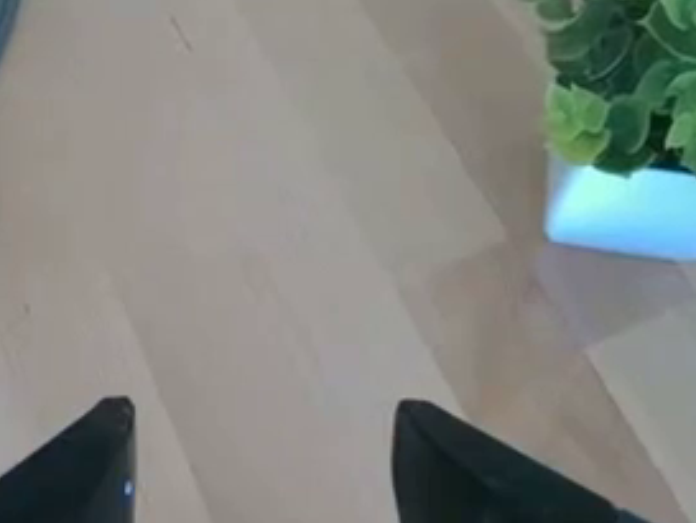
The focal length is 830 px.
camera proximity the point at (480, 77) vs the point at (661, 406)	the point at (661, 406)
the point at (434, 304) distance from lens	30.2 centimetres
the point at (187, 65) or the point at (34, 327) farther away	the point at (187, 65)
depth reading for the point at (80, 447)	8.4 centimetres
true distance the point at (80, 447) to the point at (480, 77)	28.6 centimetres
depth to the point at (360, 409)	28.4 centimetres
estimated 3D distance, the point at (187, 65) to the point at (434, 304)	14.1 centimetres
